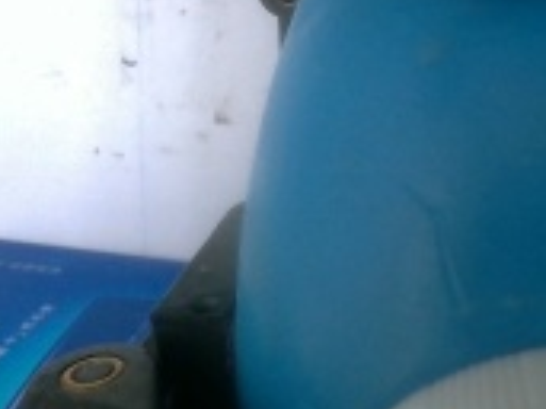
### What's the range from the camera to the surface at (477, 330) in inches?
About 2.4 inches

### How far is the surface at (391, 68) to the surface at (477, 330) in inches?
About 1.0 inches

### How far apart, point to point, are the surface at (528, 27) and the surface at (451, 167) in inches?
About 0.6 inches

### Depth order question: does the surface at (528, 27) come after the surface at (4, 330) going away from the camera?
Nope

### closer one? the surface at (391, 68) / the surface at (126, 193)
The surface at (391, 68)

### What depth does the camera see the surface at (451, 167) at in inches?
About 2.5 inches

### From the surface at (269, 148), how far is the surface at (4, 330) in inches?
About 10.8 inches

